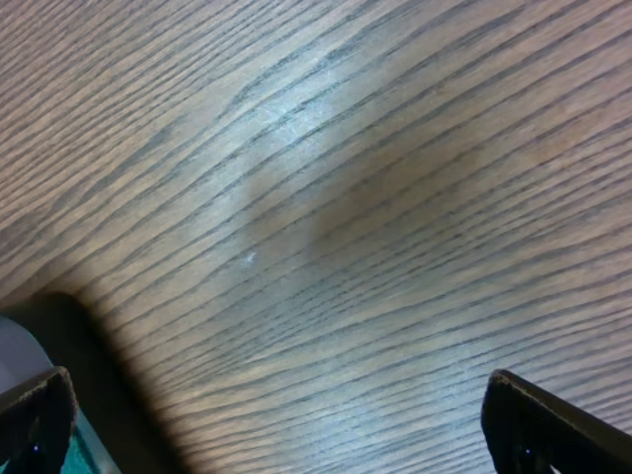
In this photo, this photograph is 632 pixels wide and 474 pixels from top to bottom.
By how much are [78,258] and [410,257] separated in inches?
6.40

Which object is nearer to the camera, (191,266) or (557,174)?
(557,174)

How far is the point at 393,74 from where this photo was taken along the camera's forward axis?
0.580 ft

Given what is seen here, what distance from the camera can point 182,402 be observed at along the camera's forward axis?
224mm

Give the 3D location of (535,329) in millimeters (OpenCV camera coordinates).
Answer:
(98, 42, 202)

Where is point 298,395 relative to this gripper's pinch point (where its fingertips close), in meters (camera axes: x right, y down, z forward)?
(0.000, 0.047, 0.124)

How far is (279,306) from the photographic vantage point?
0.21 meters

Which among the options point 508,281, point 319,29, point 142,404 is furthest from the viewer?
point 142,404

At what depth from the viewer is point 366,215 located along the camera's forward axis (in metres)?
0.19

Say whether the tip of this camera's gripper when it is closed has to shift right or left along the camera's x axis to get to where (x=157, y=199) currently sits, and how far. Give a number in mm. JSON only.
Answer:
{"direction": "left", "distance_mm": 66}

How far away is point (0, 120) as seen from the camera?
190mm

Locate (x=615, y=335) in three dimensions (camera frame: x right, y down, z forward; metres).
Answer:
(0.131, 0.043, 0.200)

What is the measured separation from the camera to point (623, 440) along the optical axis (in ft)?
0.22

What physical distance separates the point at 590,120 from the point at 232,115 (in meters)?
0.14

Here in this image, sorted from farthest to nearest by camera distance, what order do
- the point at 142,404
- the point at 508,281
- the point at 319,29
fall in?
the point at 142,404, the point at 508,281, the point at 319,29

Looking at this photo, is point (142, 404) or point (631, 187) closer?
point (631, 187)

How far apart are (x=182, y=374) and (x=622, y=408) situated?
0.21 metres

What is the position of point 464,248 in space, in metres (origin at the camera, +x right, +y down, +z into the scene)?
(0.064, 0.005, 0.194)

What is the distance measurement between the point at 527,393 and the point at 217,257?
0.484 feet

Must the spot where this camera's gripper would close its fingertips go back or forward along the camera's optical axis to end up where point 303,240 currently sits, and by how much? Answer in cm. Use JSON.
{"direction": "forward", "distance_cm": 10.3}

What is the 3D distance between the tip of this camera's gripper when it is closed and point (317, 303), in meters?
0.11

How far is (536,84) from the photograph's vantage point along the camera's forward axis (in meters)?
0.17

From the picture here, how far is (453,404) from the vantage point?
214 millimetres

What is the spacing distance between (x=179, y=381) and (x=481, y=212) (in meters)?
0.17

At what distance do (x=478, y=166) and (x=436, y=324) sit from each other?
2.90 inches

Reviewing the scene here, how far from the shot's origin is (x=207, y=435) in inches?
9.01
